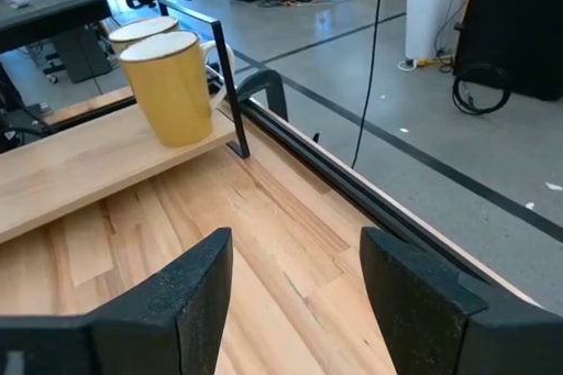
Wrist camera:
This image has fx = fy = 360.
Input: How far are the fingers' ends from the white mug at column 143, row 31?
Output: 43.5 cm
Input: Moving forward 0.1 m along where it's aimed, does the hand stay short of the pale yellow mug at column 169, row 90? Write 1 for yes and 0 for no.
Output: 1
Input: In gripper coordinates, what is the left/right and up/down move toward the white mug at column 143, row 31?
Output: Left: 16.9 cm, then up: 7.2 cm
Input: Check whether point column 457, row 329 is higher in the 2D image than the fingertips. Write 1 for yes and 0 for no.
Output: 0
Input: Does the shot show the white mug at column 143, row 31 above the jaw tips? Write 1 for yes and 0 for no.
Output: 1
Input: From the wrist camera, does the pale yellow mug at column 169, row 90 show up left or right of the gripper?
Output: Left
